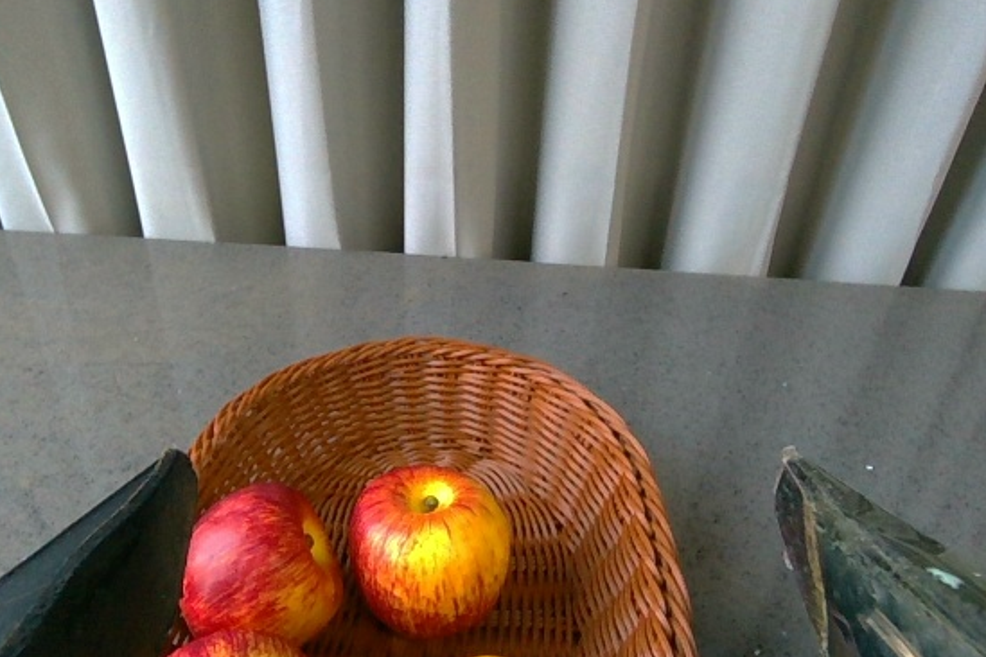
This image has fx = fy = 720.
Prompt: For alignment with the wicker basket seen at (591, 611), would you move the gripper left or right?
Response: right

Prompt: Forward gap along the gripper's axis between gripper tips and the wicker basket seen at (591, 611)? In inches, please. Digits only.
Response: 5.4

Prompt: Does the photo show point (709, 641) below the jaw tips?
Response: yes

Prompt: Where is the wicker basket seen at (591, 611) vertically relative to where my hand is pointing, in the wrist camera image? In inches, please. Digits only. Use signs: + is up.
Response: -8.0

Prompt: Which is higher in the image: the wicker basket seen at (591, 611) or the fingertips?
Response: the fingertips

